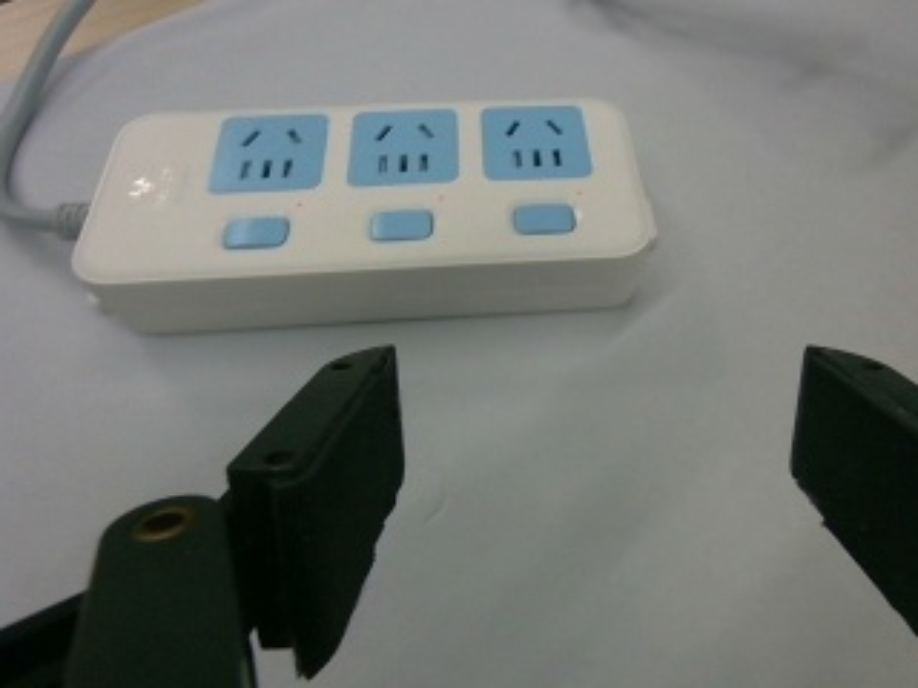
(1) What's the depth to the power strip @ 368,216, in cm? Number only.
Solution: 18.7
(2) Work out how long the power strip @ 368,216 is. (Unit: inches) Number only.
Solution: 6.6
